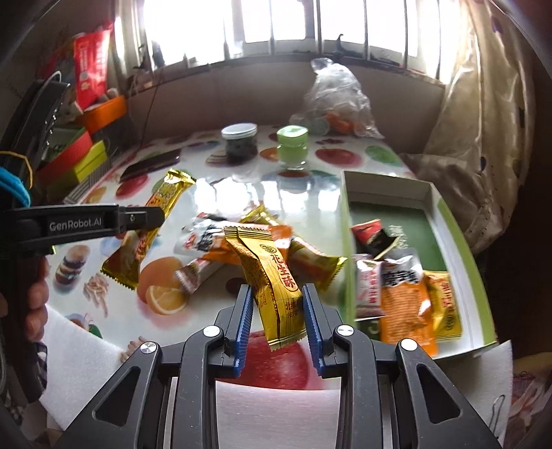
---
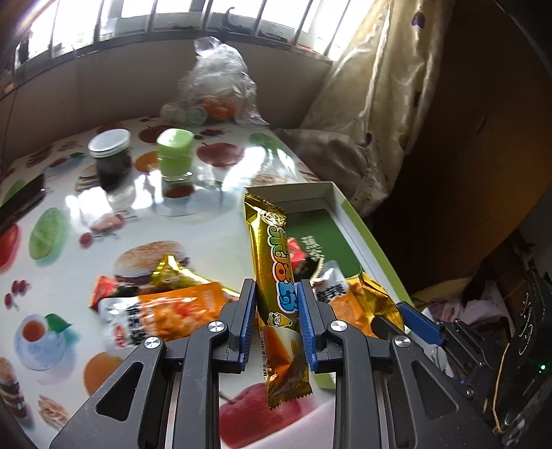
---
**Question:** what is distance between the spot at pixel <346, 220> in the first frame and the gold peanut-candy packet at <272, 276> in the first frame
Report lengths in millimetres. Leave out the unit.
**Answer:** 132

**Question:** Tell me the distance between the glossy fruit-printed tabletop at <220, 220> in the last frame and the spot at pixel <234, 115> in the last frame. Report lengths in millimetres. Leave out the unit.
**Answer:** 279

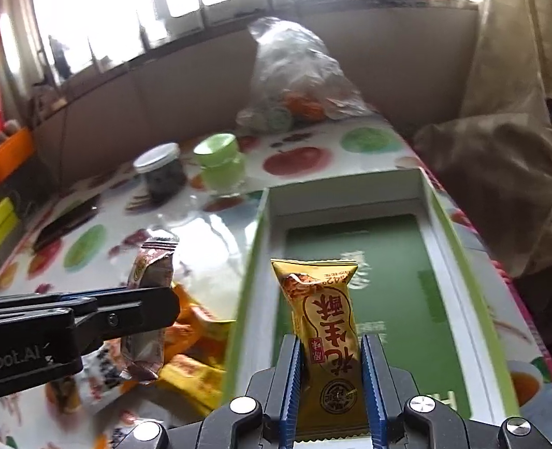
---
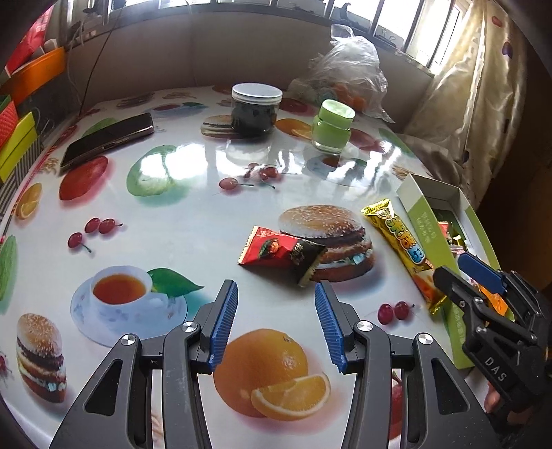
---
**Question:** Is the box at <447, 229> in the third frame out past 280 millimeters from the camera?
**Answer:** no

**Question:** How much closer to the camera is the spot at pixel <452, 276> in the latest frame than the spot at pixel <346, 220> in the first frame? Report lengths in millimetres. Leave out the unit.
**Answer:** 101

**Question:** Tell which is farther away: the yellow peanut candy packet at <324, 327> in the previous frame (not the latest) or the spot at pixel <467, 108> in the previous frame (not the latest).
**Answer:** spot at pixel <467, 108> in the previous frame (not the latest)

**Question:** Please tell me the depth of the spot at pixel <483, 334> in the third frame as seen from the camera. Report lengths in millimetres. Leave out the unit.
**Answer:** 141

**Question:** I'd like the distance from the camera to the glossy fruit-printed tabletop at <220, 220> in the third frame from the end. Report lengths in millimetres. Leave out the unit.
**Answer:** 263

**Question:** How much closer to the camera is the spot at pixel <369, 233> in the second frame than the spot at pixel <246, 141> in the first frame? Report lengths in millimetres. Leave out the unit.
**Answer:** 107

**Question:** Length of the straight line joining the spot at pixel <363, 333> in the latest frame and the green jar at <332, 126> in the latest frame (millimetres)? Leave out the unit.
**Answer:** 254

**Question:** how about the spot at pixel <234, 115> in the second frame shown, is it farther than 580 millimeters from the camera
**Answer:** no

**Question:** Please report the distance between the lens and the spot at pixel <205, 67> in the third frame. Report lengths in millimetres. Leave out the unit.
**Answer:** 600

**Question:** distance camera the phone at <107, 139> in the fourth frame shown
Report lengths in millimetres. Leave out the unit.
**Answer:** 213

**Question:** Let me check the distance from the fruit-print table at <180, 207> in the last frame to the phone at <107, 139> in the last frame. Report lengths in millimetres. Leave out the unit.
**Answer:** 193

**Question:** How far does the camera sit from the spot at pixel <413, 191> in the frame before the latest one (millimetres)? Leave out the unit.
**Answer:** 280

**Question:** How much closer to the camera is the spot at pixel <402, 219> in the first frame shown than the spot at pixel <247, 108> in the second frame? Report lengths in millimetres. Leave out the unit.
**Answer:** 138

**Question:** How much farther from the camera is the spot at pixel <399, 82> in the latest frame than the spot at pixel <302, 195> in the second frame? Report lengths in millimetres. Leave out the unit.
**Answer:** 148

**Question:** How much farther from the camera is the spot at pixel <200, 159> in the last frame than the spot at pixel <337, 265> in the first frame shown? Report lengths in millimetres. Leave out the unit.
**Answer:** 34

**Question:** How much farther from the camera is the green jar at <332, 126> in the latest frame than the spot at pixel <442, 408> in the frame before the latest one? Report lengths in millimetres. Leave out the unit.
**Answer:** 183

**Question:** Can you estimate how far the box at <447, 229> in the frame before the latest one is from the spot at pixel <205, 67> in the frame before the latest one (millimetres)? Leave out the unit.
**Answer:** 583

